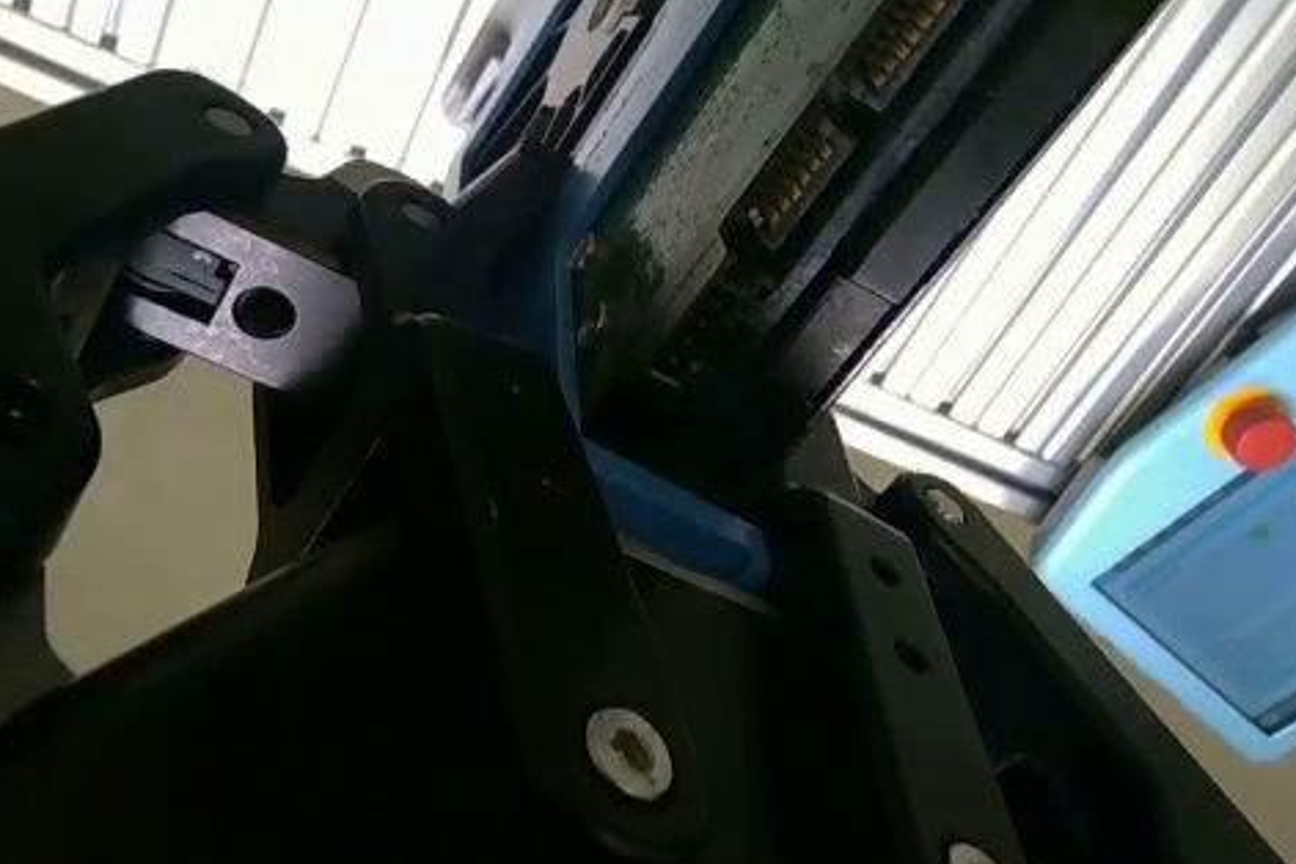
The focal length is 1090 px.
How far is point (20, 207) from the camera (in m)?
0.088
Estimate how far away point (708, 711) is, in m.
0.085
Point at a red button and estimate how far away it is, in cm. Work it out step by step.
Position in the image: (1264, 436)
Endpoints: (1235, 409), (1286, 460)
Size in the image = √((1286 − 1235)² + (460 − 409)²) = 72 px
True size ≈ 3.2 cm
Distance = focal length × true size ÷ size in the image = 1090 × 3.2 ÷ 72 = 48.4 cm
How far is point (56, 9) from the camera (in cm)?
49.4
